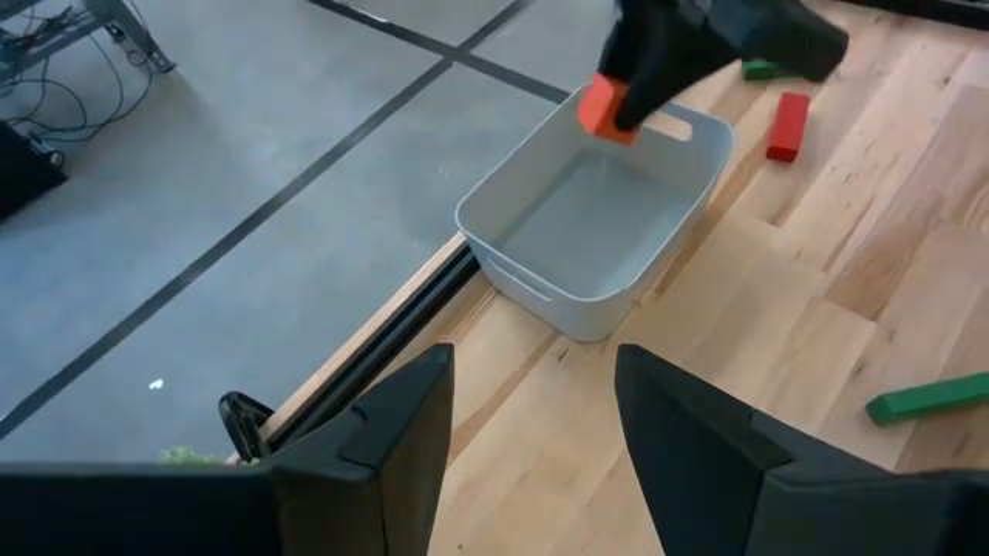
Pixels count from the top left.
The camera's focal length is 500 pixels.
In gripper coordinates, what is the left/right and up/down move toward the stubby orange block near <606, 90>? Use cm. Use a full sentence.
The sideways and vertical offset from the gripper's axis to the stubby orange block near <606, 90> is 5.7 cm right and 6.2 cm up.
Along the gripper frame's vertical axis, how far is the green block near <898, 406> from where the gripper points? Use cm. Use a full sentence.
The gripper's vertical error to the green block near <898, 406>, expressed in its own frame, is 12.0 cm down.
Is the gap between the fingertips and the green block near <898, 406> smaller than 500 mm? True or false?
true
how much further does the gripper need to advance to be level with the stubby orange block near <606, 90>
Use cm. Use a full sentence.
Depth-wise, along the approach, the stubby orange block near <606, 90> lies in front of the fingers by 23.7 cm.
